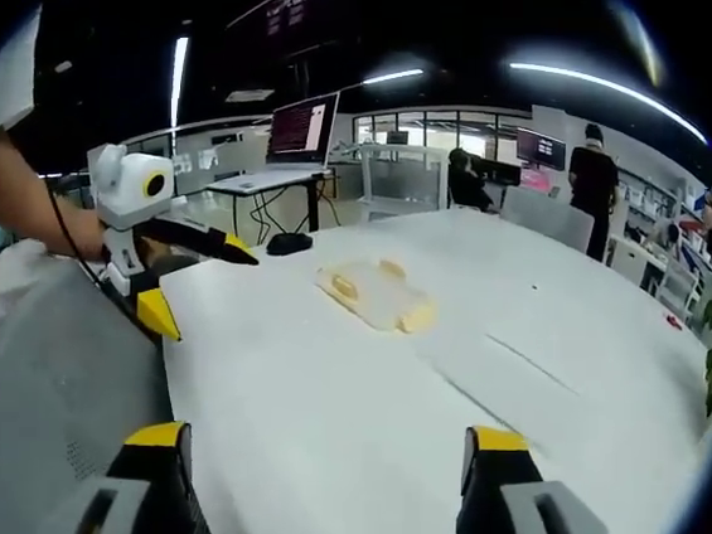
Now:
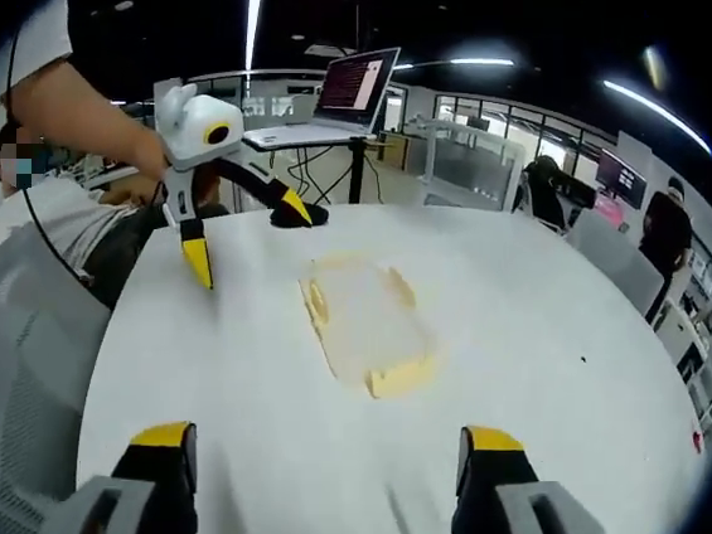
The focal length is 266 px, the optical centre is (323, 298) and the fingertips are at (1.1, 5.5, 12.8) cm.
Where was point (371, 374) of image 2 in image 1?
[401, 318]
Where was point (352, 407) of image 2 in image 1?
[391, 344]
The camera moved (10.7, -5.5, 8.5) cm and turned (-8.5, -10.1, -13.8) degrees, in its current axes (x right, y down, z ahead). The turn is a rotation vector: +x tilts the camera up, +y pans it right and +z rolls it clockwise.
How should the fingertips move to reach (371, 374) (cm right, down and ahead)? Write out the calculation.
Match in image 1: (401, 318)
Lens distortion: small
With the camera's turn undone = (401, 318) rotated by (8.5, 10.1, 13.8) degrees = (451, 304)
Disparity in x = 451 − 371 = 80 px
Pixels from centre = 451 − 323 = 128 px
Depth = (focal length × move right − pixels from centre × move ahead) ÷ disparity = (266 × 10.7 − 128 × 8.5) ÷ 80 = (2846.2 − 1088) ÷ 80 = 1758.2 ÷ 80 = 22.0 cm
Right of the camera ≈ 4.1 cm
Down from the camera ≈ 6.6 cm
From the fingertips = (right, down, depth) − fingertips = (4.1, 6.6, 22.0) − (1.1, 5.5, 12.8) = (3.0, 1.1, 9.2) cm
Between the fingers? no
